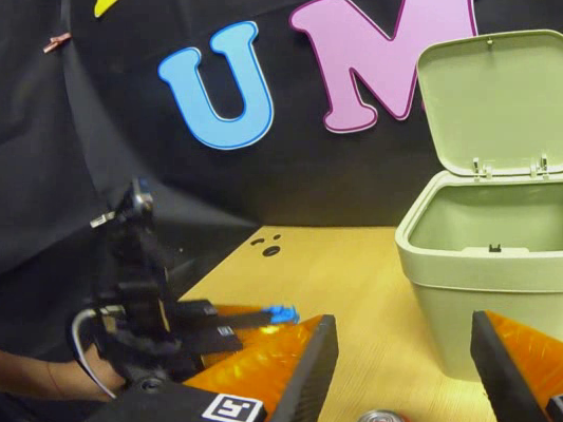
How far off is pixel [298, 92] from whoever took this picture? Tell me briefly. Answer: 640 mm, roughly.
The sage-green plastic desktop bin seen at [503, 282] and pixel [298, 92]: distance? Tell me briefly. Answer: Roughly 553 mm.
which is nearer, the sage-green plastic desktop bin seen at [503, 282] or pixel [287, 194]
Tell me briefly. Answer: The sage-green plastic desktop bin seen at [503, 282] is closest.
